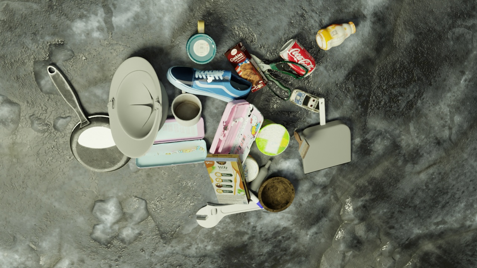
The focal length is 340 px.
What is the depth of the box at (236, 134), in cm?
99.6
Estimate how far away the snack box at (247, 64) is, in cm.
99.4
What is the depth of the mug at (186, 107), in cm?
99.0
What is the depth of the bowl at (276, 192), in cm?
112.6
